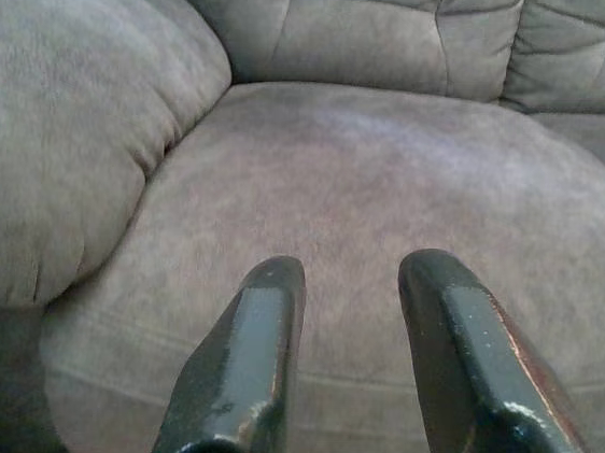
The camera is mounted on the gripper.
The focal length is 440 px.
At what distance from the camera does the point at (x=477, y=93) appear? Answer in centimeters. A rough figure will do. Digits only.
68
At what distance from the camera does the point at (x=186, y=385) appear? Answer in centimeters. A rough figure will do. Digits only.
6
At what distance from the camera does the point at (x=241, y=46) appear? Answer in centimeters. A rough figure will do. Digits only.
63
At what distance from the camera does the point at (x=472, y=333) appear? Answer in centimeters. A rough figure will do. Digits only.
6
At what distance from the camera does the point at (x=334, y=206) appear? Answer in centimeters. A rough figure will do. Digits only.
33
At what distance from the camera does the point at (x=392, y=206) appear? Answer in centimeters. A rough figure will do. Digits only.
34
